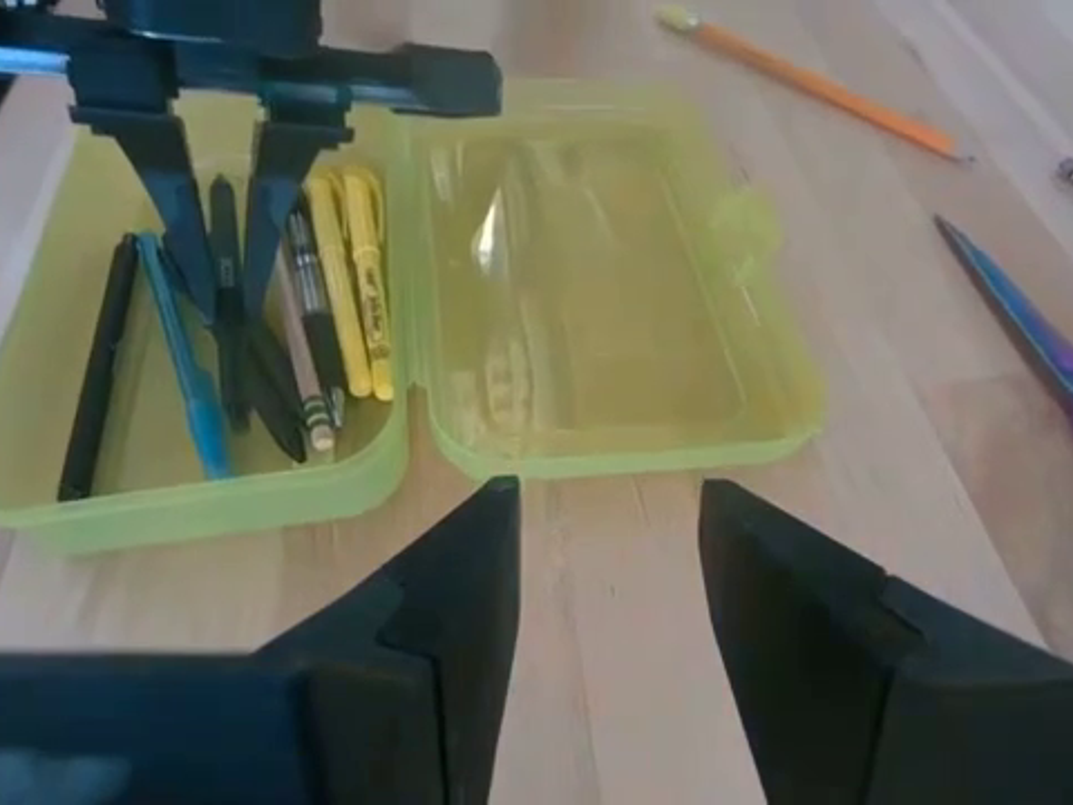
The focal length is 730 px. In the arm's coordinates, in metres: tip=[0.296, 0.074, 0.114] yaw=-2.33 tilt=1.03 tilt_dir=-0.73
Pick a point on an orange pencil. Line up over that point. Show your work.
Orange pencil: at (725, 36)
Going straight down, the gripper lands at: (605, 734)
Error right in the image: about 0.090 m
Error up in the image: about 0.373 m
Image right, in the arm's axes = (cos(yaw), sin(yaw)) = (cos(-2.33), sin(-2.33)) = (-0.688, -0.725)
Image up, in the arm's axes = (-sin(yaw), cos(yaw)) = (0.725, -0.688)
Move = error right * image right + error up * image up = 0.090 * (-0.688, -0.725) + 0.373 * (0.725, -0.688) = (0.209, -0.322) m
New position = tip + move = (0.296, 0.074) + (0.209, -0.322) = (0.505, -0.248) m
Length of the move = sqrt(0.209^2 + (-0.322)^2) = 0.384 m
Already lined up (within 0.02 m)? 0.384 >= 0.02, so no
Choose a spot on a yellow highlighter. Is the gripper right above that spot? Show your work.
Yellow highlighter: at (361, 182)
Going straight down, the gripper lands at: (605, 734)
Error right in the image: about -0.101 m
Error up in the image: about 0.237 m
Image right, in the arm's axes = (cos(yaw), sin(yaw)) = (cos(-2.33), sin(-2.33)) = (-0.688, -0.725)
Image up, in the arm's axes = (-sin(yaw), cos(yaw)) = (0.725, -0.688)
Move = error right * image right + error up * image up = -0.101 * (-0.688, -0.725) + 0.237 * (0.725, -0.688) = (0.241, -0.090) m
New position = tip + move = (0.296, 0.074) + (0.241, -0.090) = (0.537, -0.016) m
Length of the move = sqrt(0.241^2 + (-0.090)^2) = 0.257 m
Lined up (within 0.02 m)? 0.257 >= 0.02, so no
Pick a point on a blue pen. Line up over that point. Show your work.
Blue pen: at (197, 390)
Going straight down, the gripper lands at: (605, 734)
Error right in the image: about -0.145 m
Error up in the image: about 0.116 m
Image right, in the arm's axes = (cos(yaw), sin(yaw)) = (cos(-2.33), sin(-2.33)) = (-0.688, -0.725)
Image up, in the arm's axes = (-sin(yaw), cos(yaw)) = (0.725, -0.688)
Move = error right * image right + error up * image up = -0.145 * (-0.688, -0.725) + 0.116 * (0.725, -0.688) = (0.184, 0.025) m
New position = tip + move = (0.296, 0.074) + (0.184, 0.025) = (0.480, 0.099) m
Length of the move = sqrt(0.184^2 + 0.025^2) = 0.186 m
Already lined up (within 0.02 m)? 0.186 >= 0.02, so no
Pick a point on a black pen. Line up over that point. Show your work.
Black pen: at (92, 403)
Going straight down, the gripper lands at: (605, 734)
Error right in the image: about -0.184 m
Error up in the image: about 0.112 m
Image right, in the arm's axes = (cos(yaw), sin(yaw)) = (cos(-2.33), sin(-2.33)) = (-0.688, -0.725)
Image up, in the arm's axes = (-sin(yaw), cos(yaw)) = (0.725, -0.688)
Move = error right * image right + error up * image up = -0.184 * (-0.688, -0.725) + 0.112 * (0.725, -0.688) = (0.208, 0.056) m
New position = tip + move = (0.296, 0.074) + (0.208, 0.056) = (0.504, 0.130) m
Length of the move = sqrt(0.208^2 + 0.056^2) = 0.215 m
Already lined up (within 0.02 m)? 0.215 >= 0.02, so no
